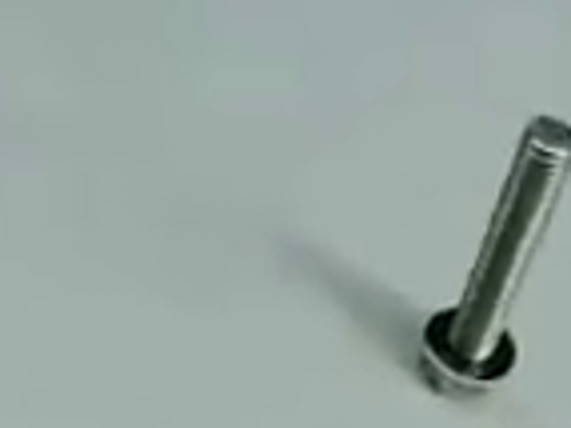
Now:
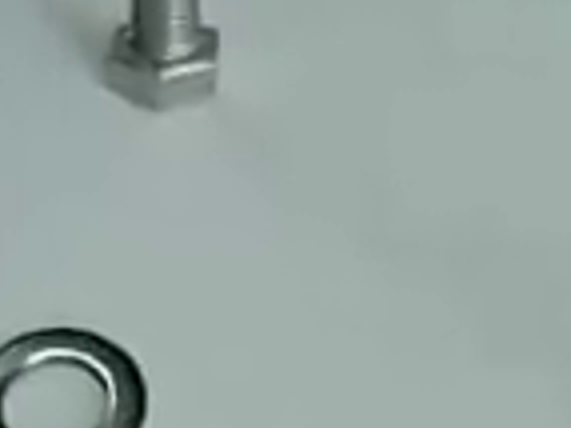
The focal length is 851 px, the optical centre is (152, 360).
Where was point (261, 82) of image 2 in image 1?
out of view
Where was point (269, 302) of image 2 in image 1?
out of view
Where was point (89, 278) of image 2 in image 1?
out of view
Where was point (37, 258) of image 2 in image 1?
out of view
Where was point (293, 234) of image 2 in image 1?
out of view
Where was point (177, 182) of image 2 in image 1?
out of view
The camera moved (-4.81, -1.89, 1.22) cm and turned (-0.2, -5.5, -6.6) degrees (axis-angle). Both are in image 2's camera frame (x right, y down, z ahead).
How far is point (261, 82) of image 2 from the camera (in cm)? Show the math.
Match in image 1: out of view, so can't triangulate
Depth ≈ 23.1 cm
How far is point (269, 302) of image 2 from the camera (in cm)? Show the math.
Match in image 1: out of view, so can't triangulate
Depth ≈ 18.2 cm
